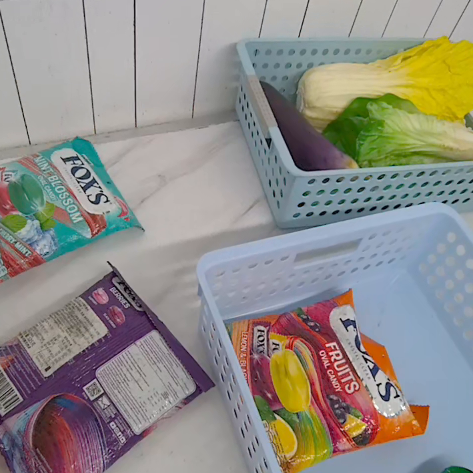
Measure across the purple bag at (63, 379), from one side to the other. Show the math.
Physical size ≈ 11.9 cm
Edges: (23, 331), (125, 452)
Size in pixels = √((125 - 23)² + (452 - 331)²) = 158 px
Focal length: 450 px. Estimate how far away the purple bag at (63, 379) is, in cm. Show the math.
Distance = focal length · physical size / size in pixels = 450 · 11.9 / 158 = 33.9 cm
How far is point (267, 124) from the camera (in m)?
0.43
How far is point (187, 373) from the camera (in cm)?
36.0
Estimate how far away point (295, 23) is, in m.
0.52
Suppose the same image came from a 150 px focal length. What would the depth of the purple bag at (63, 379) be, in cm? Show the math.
Distance = focal length · physical size / size in pixels = 150 · 11.9 / 158 = 11.3 cm
